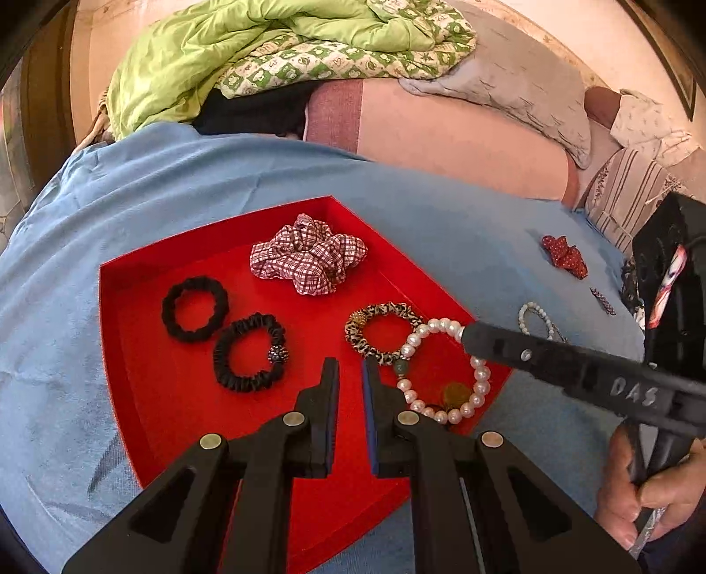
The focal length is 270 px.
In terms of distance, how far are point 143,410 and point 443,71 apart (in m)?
0.70

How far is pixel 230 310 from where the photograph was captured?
18.8 cm

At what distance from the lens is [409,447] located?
6.9 cm

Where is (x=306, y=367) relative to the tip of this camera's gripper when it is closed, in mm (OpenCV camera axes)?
(-29, 13, 42)

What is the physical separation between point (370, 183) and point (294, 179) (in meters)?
0.12

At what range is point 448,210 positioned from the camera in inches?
15.11

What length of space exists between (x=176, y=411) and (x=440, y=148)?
0.61 m

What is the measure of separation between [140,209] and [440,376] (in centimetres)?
34.8

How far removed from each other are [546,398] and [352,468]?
0.18 metres

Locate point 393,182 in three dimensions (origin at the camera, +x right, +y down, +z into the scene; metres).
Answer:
(0.070, -0.186, 0.418)

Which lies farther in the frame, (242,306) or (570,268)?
(570,268)

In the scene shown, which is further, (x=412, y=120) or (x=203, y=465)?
(x=412, y=120)

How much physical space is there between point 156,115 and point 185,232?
399 millimetres

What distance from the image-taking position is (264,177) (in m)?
0.34

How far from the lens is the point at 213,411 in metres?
0.14

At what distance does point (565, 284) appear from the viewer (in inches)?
12.57

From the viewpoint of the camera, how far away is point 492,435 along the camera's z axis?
6.6 centimetres

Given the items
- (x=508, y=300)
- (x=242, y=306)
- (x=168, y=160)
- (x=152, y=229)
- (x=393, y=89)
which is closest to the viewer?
(x=242, y=306)

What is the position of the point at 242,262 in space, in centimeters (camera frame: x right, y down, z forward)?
(-9.5, -2.9, 22.3)

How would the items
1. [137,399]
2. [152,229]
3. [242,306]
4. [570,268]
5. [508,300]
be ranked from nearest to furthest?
[137,399]
[242,306]
[152,229]
[508,300]
[570,268]

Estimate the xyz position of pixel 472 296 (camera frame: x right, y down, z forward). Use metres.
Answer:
(0.125, 0.002, 0.259)

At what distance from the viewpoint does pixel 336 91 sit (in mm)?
428

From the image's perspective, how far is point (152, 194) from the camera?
26.0 cm

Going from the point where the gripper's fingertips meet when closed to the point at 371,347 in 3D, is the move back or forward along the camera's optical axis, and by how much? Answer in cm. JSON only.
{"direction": "forward", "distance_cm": 5.8}

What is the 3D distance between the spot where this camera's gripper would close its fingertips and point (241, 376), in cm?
7.6

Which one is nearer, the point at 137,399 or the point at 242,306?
the point at 137,399

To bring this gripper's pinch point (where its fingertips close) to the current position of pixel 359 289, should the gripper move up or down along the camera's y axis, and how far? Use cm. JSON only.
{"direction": "up", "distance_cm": 3.9}
